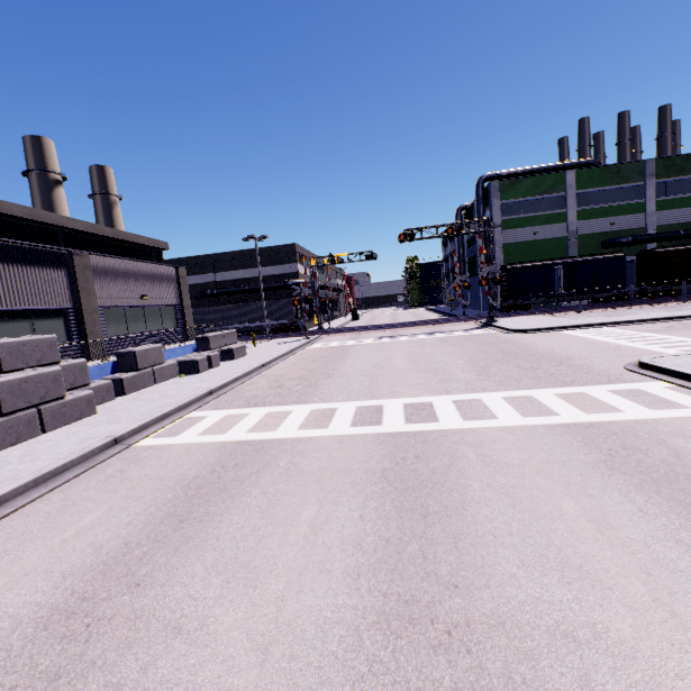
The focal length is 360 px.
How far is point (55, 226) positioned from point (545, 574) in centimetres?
3115

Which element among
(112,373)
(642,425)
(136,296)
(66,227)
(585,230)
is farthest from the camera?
(585,230)

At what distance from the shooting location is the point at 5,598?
4415mm

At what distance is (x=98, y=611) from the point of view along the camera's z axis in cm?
405

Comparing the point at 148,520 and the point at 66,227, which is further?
the point at 66,227

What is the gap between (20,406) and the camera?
9917 mm

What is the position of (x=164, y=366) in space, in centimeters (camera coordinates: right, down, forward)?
(-888, 105, 1771)

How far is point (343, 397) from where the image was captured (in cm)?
1222

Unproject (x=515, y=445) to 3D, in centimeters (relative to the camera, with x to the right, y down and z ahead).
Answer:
(337, 199, 714)

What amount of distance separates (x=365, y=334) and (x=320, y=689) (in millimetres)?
32404

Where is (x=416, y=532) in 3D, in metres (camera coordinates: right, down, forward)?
(0.95, 2.50, 4.83)

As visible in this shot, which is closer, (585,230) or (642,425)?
(642,425)

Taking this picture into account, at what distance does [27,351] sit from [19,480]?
5768 millimetres

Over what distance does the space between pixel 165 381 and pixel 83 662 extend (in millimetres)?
15548

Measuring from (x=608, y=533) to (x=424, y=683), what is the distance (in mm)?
3027

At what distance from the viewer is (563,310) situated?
109 ft

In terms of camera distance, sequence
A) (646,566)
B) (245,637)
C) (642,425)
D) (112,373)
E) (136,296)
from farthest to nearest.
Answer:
(136,296)
(112,373)
(642,425)
(646,566)
(245,637)

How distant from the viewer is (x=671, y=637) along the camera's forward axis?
3097mm

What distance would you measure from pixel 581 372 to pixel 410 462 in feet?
28.7

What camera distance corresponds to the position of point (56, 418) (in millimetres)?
10912

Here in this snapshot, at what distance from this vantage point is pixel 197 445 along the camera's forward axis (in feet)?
29.6

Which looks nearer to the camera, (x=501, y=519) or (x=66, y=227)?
(x=501, y=519)

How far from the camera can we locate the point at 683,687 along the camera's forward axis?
2.72 metres
